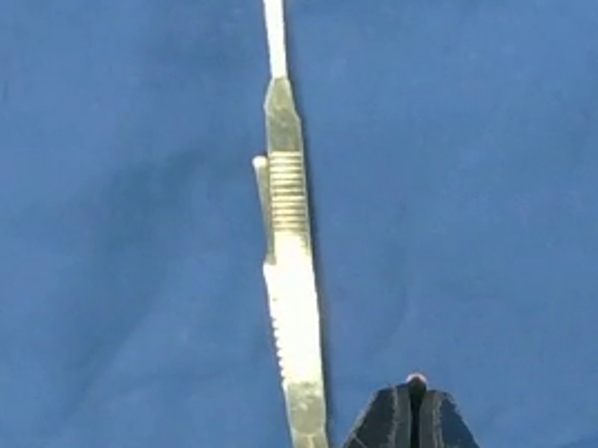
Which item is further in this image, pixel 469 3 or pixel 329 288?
pixel 329 288

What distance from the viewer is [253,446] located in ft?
0.871

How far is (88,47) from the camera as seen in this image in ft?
0.809

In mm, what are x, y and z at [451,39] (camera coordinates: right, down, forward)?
(40, -48, 231)

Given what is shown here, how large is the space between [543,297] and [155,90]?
4.74 inches

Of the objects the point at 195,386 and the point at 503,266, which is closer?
the point at 503,266

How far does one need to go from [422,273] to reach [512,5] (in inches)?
2.96

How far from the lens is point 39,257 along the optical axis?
0.262 metres

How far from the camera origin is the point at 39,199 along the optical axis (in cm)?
25.8

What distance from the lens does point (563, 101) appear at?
0.751ft

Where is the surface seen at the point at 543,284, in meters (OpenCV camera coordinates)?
(0.069, 0.017, 0.240)

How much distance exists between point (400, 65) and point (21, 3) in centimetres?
10.1

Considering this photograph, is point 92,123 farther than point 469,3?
Yes

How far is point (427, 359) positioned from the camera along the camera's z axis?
251mm

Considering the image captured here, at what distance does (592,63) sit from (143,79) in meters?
0.119

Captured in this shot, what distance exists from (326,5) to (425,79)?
0.031 m

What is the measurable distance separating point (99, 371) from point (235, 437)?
0.147 ft

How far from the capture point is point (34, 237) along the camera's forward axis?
26.1cm

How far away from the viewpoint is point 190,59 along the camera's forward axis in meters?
0.243

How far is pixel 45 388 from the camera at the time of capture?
0.891 feet

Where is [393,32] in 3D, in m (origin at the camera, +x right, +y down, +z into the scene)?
(0.025, -0.050, 0.233)
